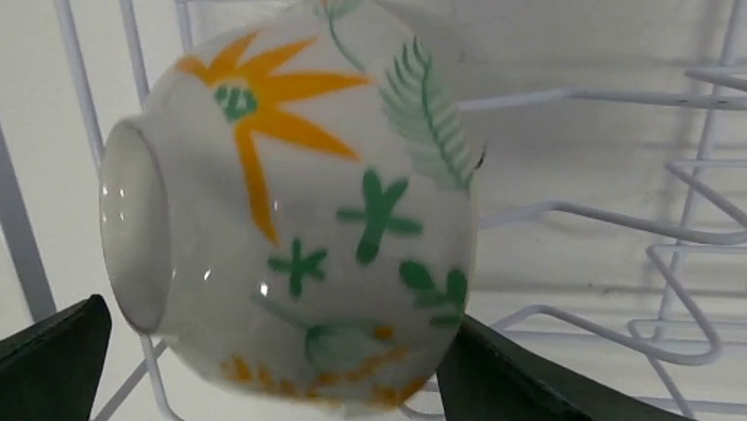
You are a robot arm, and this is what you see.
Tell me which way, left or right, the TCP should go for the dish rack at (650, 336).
The dish rack at (650, 336) is positioned to the gripper's right.
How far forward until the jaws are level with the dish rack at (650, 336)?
In the gripper's forward direction, the gap from the tips to the dish rack at (650, 336) measures 45 millimeters.
